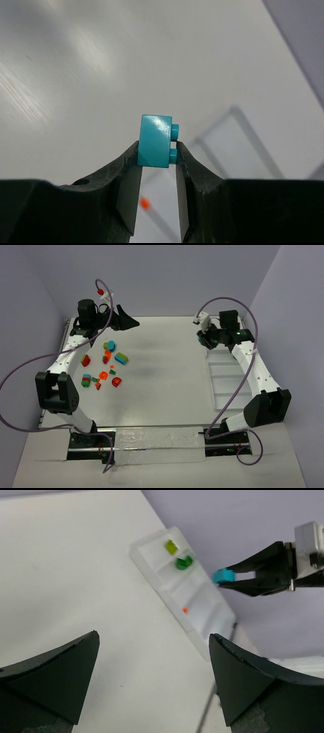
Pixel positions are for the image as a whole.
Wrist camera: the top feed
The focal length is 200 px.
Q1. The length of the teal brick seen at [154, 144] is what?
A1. 3.2 centimetres.

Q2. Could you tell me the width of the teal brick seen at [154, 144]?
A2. 2.0 centimetres.

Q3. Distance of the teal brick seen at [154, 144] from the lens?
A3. 12.3 centimetres.

